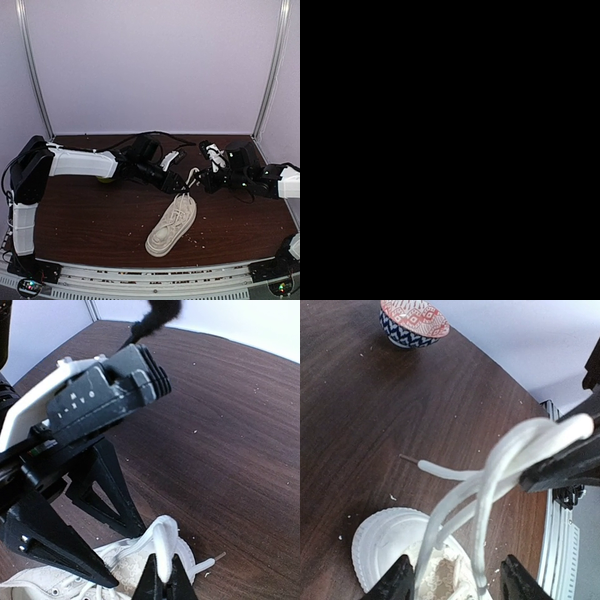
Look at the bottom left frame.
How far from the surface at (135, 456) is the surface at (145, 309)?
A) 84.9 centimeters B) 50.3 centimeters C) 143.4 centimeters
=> B) 50.3 centimeters
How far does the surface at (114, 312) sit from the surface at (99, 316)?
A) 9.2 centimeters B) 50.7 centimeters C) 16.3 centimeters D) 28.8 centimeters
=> A) 9.2 centimeters
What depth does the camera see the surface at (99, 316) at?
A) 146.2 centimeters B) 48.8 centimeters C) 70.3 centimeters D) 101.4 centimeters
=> C) 70.3 centimeters
